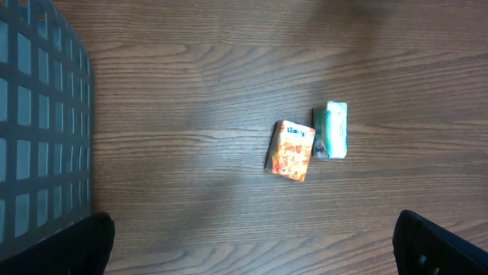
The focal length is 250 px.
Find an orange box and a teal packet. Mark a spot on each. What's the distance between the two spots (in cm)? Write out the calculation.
Orange box: at (292, 142), depth ≈ 33.6 cm
Teal packet: at (331, 114), depth ≈ 32.4 cm
Difference across the image ≈ 6.1 cm
Depth difference = 33.6 - 32.4 = 1.2 cm
Distance = sqrt(difference across the image^2 + depth difference^2) = sqrt(6.1^2 + 1.2^2) = 6.2 cm
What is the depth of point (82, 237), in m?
0.077
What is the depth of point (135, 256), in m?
0.323
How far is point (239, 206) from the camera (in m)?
0.348
